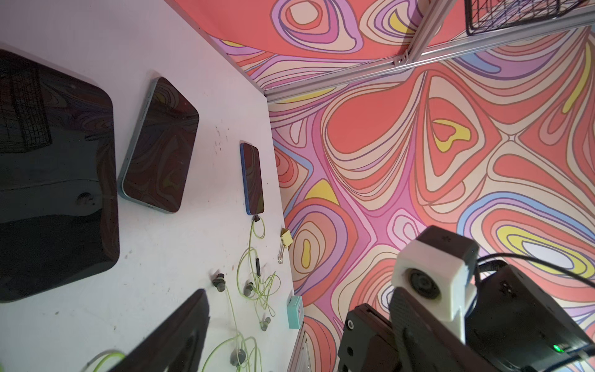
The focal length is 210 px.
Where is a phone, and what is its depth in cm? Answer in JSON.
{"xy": [156, 167], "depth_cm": 23.2}
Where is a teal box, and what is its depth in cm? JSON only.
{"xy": [296, 305], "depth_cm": 58.7}
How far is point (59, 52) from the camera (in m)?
0.167
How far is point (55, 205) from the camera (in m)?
0.148
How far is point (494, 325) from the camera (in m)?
0.176
